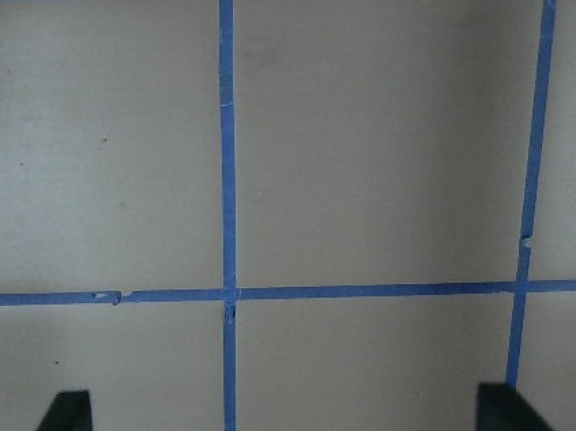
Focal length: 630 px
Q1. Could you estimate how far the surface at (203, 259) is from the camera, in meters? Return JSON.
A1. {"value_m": 0.511}

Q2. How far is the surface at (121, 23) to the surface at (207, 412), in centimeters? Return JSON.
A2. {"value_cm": 33.2}

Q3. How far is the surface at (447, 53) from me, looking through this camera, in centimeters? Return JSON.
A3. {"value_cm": 48.0}

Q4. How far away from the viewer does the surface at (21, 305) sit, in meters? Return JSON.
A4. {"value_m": 0.507}

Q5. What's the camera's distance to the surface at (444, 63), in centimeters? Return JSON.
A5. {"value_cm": 48.2}

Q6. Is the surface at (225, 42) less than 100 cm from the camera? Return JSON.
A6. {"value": true}

